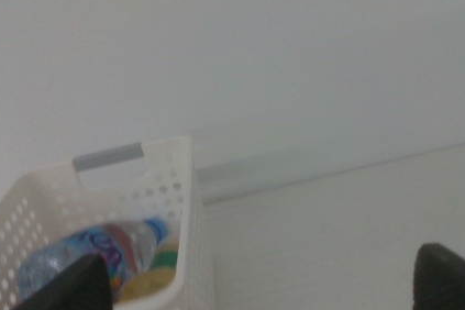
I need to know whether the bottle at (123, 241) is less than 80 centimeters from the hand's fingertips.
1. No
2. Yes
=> 2.
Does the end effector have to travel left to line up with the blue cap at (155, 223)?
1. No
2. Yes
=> 2.
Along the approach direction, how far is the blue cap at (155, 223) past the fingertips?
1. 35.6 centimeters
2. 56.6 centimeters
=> 1.
